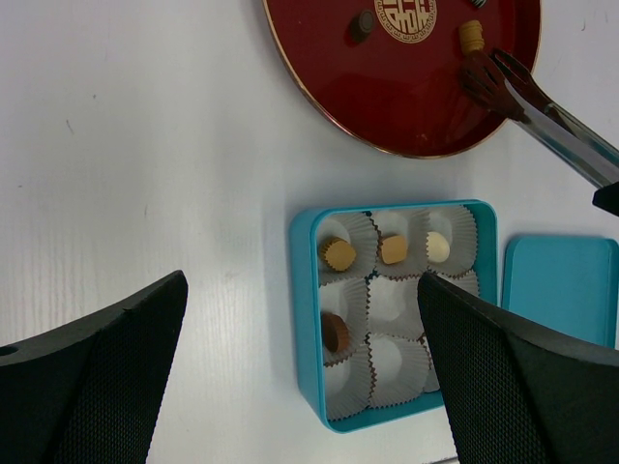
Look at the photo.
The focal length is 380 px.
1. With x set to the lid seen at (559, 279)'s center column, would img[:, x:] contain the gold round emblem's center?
no
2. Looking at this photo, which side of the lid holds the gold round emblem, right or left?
left
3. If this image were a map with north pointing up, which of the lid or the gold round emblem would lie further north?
the gold round emblem
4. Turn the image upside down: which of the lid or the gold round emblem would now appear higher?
the lid
